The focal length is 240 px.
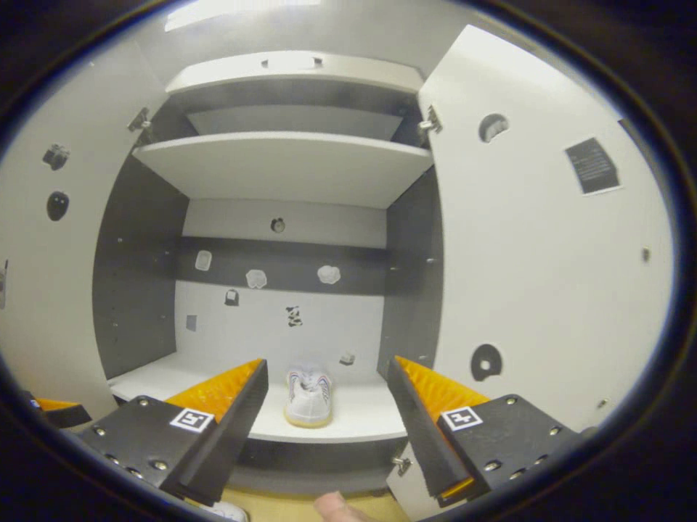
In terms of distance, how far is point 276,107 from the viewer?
36.1 cm

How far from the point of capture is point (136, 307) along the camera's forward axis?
0.286 m

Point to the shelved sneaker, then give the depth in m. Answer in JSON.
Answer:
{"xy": [308, 396], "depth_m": 0.255}

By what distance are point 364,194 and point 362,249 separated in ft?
0.475

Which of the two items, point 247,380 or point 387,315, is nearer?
point 247,380

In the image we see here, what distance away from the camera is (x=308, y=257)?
51.0cm

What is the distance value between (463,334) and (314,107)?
501 mm

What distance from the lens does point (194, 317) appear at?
1.406ft

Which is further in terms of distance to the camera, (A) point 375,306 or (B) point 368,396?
(A) point 375,306

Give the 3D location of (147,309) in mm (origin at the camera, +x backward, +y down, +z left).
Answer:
(-321, 106, 389)

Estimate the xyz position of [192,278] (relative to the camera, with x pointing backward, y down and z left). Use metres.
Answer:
(-0.434, 0.042, 0.345)

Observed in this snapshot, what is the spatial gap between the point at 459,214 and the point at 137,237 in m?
0.496

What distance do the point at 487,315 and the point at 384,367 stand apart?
354 mm

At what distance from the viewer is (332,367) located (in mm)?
497

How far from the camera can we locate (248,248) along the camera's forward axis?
47.8 cm

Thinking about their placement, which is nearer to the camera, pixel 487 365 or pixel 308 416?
pixel 487 365

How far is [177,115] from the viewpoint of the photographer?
28.5 centimetres

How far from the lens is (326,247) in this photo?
52.1 centimetres
